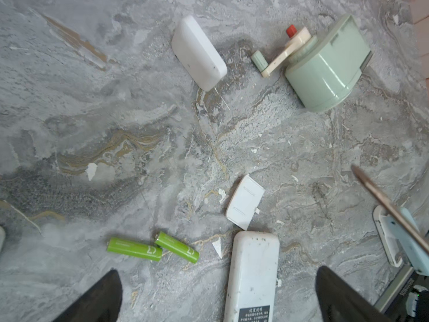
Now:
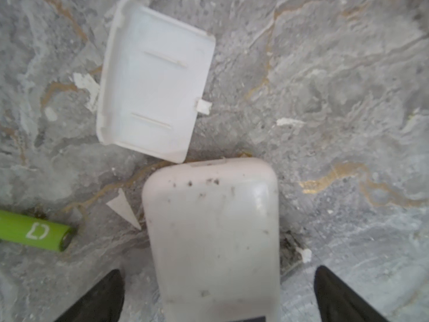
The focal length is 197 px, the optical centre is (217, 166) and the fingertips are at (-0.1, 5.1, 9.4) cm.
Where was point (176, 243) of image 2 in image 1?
[247, 263]
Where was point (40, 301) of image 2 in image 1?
[160, 296]
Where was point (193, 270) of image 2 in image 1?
[250, 277]
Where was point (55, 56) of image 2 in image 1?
[215, 181]
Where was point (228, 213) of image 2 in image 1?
[266, 254]
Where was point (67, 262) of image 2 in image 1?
[184, 272]
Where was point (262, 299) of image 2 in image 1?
[270, 296]
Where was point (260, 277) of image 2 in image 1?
[271, 284]
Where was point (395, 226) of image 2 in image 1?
[309, 273]
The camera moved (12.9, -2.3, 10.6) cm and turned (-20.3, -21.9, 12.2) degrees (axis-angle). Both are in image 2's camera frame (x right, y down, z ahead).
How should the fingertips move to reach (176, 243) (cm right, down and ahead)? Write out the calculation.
Same point in image 1: (247, 263)
Lens distortion: small
Corrected for the turn = (247, 263) rotated by (20.3, 21.9, -12.2) degrees = (340, 177)
Shift in x = 340 − 176 = 164 px
Pixels from centre = 340 − 217 = 123 px
Depth = (focal length × move right − pixels from centre × move ahead) / shift = (197 × 12.9 − 123 × 10.6) / 164 = (2541.3 − 1303.8) / 164 = 1237.5 / 164 = 7.5 cm
Right of the camera ≈ -1.6 cm
Down from the camera ≈ 2.8 cm
From the fingertips = (right, down, depth) − fingertips = (-1.6, 2.8, 7.5) − (-0.1, 5.1, 9.4) = (-1.5, -2.3, -1.9) cm
Between the fingers? no
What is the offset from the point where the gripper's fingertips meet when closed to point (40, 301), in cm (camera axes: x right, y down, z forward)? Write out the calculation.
Same point in image 1: (160, 296)
Lens distortion: small
Corrected for the turn = (160, 296) rotated by (20.3, 21.9, -12.2) degrees = (257, 211)
Shift in x = 257 − 40 = 217 px
Pixels from centre = 257 − 217 = 40 px
Depth = (focal length × move right − pixels from centre × move ahead) / shift = (197 × 12.9 − 40 × 10.6) / 217 = (2541.3 − 424) / 217 = 2117.3 / 217 = 9.8 cm
Right of the camera ≈ -8.8 cm
Down from the camera ≈ 6.3 cm
From the fingertips = (right, down, depth) − fingertips = (-8.8, 6.3, 9.8) − (-0.1, 5.1, 9.4) = (-8.7, 1.2, 0.4) cm
Between the fingers? no
